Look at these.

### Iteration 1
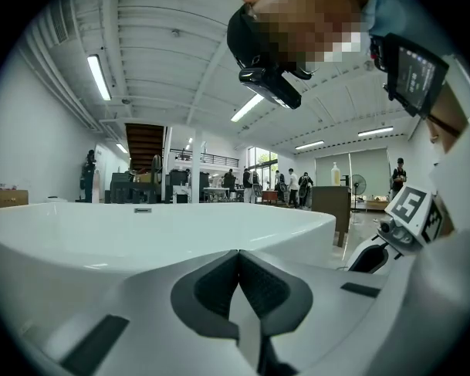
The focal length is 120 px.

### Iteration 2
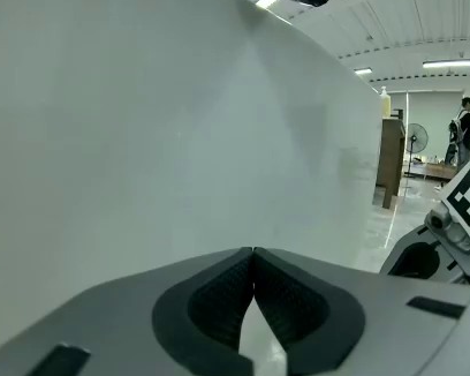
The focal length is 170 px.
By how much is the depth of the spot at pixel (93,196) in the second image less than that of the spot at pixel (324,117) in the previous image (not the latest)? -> 2.38 metres
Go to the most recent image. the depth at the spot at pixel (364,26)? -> 1.92 metres
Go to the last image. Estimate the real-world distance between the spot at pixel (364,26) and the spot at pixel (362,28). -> 0.06 metres
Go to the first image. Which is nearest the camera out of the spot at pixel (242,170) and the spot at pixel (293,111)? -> The spot at pixel (293,111)
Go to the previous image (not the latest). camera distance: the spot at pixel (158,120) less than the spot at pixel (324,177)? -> Yes
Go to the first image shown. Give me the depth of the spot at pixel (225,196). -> 3.87 metres
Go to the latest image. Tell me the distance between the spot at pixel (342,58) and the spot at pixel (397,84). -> 2.10 metres
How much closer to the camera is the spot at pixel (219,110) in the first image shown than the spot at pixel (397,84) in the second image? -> 0.49 metres
